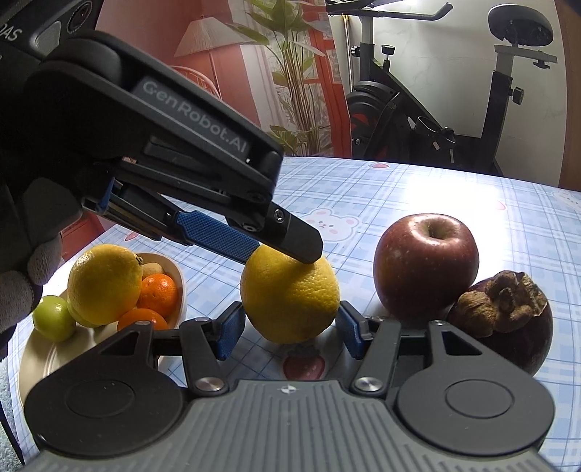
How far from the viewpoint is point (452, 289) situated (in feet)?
0.38

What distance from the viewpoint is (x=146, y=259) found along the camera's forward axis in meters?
0.23

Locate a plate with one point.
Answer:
(40,356)

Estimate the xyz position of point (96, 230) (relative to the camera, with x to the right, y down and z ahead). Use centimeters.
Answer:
(-62.9, -3.3, 73.4)

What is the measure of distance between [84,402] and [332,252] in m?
0.21

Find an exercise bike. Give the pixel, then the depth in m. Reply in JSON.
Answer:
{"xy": [409, 97], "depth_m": 0.823}

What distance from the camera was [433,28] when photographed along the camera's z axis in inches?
29.86

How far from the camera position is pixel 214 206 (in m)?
0.09

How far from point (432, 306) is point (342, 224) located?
14.6 centimetres

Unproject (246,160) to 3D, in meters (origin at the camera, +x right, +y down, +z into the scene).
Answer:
(-0.012, -0.023, 0.077)

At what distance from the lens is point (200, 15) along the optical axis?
0.61 m

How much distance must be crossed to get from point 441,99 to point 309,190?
41.25 inches

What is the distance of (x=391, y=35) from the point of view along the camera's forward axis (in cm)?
94.8

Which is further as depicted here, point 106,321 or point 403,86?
point 403,86

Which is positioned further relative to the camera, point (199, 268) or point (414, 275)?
point (199, 268)

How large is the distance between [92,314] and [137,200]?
93 millimetres

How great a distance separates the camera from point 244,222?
101mm

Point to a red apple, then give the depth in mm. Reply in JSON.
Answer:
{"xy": [425, 265], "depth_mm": 121}

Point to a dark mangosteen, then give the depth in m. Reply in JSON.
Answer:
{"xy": [505, 320], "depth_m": 0.076}

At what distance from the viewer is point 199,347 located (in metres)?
0.07

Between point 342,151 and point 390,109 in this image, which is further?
point 342,151
